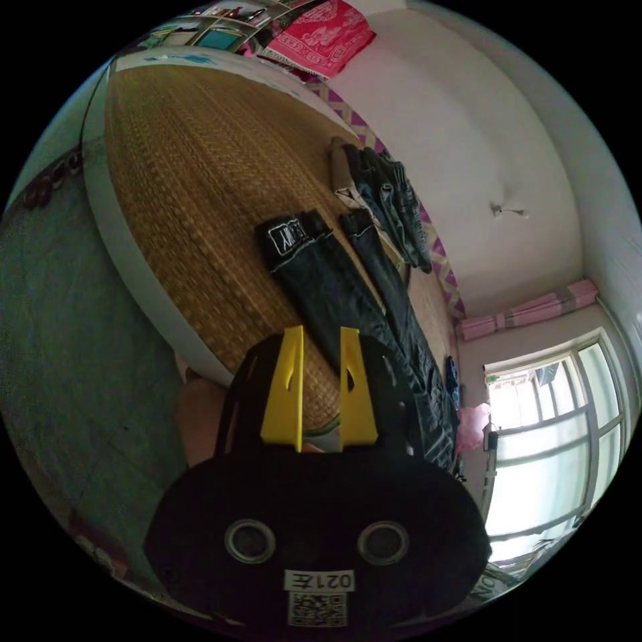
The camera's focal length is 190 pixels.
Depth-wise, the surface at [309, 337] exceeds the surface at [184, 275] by 9.0 cm.
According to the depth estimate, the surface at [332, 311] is 25.0 cm from the camera.
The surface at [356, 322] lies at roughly 29.0 cm from the camera.
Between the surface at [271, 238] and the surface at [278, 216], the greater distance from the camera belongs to the surface at [278, 216].
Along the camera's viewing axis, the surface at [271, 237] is 18.8 cm out.
